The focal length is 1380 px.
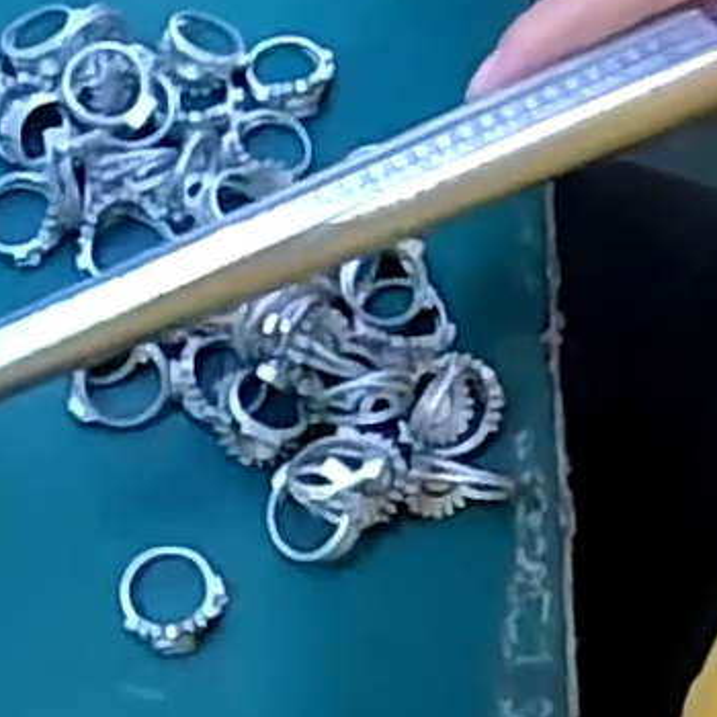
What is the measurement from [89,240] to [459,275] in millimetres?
87

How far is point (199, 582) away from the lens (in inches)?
11.58

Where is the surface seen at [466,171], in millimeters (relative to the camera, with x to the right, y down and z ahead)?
(21, -36, 268)

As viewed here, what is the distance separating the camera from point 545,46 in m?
0.28

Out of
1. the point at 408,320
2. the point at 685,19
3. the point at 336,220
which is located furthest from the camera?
the point at 408,320

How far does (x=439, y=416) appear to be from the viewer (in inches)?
12.20

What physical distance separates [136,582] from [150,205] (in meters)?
0.09

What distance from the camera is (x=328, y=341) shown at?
12.21 inches

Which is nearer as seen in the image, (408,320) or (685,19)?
(685,19)

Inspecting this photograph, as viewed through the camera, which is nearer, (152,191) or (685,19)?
(685,19)

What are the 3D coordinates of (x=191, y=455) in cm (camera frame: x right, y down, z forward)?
(-3.8, 2.2, 31.5)

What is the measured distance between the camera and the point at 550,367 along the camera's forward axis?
12.71 inches

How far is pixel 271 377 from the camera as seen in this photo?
0.30 meters

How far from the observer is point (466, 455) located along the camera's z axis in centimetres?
31.0

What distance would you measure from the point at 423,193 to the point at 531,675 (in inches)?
4.14

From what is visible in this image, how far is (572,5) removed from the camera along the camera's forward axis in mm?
282

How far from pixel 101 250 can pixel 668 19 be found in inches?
5.41

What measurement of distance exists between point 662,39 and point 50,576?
0.17 meters

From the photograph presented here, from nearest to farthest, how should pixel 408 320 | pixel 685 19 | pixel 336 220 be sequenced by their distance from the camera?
pixel 336 220 → pixel 685 19 → pixel 408 320

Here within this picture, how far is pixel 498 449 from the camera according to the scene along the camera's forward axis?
313mm

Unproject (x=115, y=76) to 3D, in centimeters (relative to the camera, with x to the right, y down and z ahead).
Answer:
(-5.9, -6.8, 32.9)

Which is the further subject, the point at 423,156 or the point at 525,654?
the point at 525,654

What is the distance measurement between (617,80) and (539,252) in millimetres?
62
